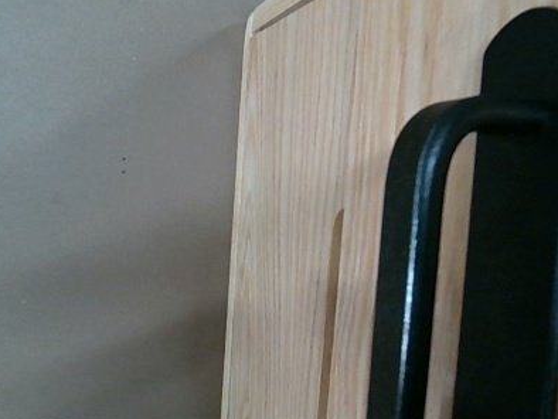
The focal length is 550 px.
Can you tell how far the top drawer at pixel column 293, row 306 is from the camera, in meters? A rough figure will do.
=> 0.26 meters
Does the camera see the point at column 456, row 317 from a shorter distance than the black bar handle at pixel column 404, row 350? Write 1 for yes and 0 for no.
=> 0
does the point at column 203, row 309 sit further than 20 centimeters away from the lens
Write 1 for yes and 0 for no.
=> 1
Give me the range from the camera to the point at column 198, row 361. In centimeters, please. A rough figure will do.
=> 36 centimeters
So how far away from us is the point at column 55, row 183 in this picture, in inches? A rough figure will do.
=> 12 inches
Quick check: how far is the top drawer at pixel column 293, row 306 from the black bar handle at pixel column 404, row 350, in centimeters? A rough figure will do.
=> 15 centimeters
